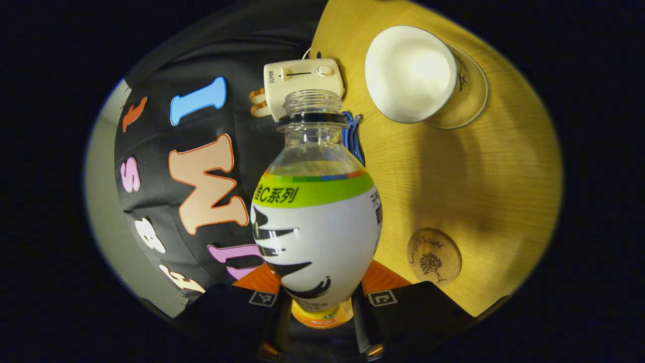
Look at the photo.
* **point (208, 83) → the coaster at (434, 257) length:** 92.7 cm.
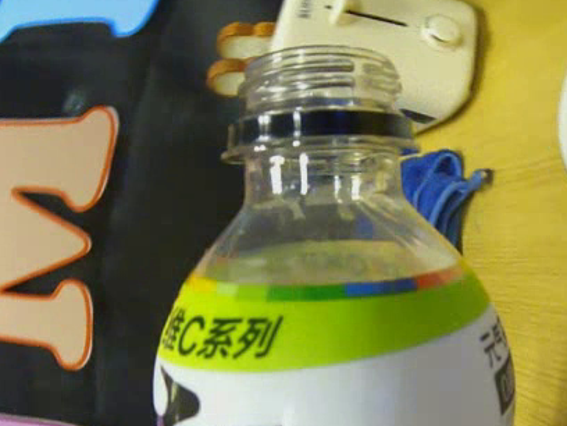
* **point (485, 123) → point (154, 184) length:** 47.0 cm.
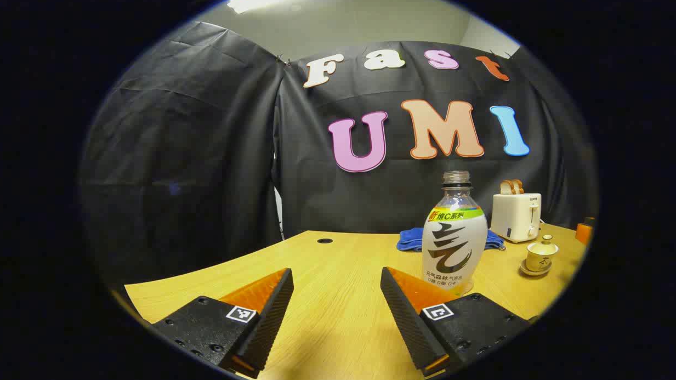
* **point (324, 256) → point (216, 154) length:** 66.5 cm.
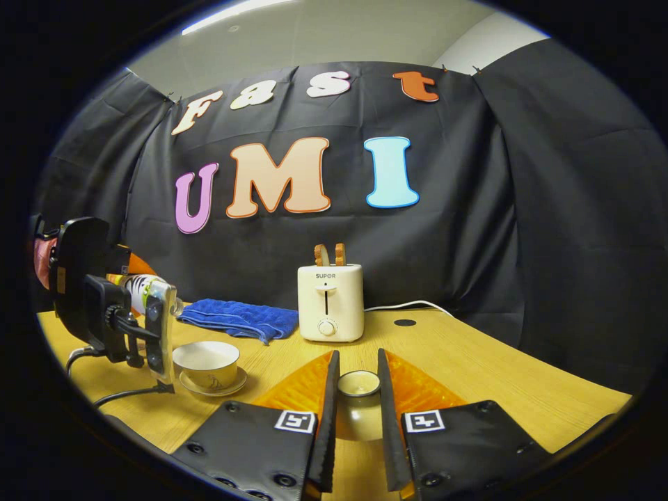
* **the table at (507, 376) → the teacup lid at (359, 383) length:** 26.7 cm.
